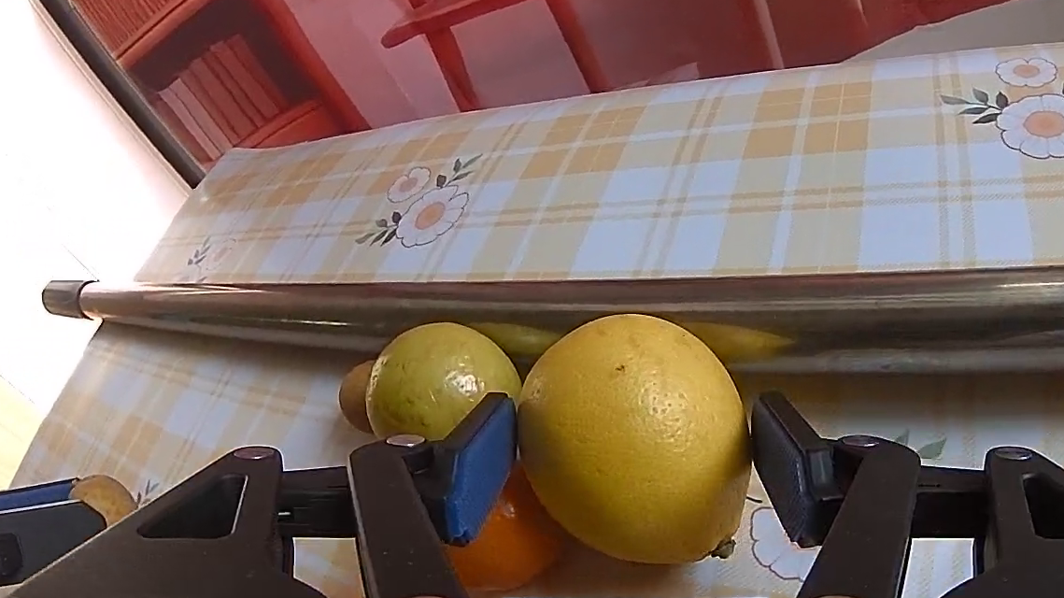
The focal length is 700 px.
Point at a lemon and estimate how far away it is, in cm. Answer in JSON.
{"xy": [631, 413], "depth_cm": 12.7}
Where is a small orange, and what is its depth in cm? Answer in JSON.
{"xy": [517, 544], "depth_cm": 16.2}
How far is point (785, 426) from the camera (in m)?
0.12
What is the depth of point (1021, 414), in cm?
15.7
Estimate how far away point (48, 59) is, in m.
0.90
